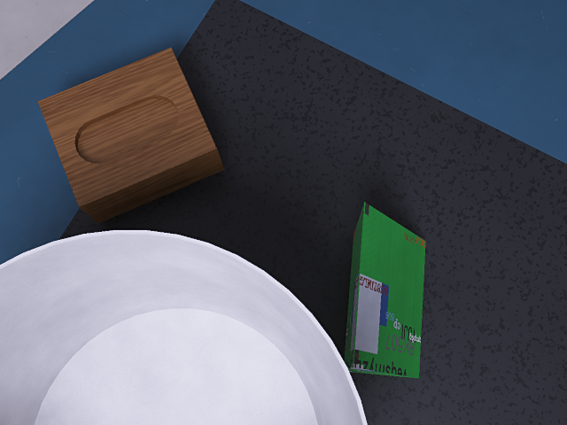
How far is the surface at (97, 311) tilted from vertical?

8°.

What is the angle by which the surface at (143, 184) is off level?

89°.

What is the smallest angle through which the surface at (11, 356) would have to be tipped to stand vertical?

7°.

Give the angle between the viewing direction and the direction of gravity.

14°.

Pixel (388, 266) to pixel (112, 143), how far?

8 in.

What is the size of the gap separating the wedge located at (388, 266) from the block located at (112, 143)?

4 in.

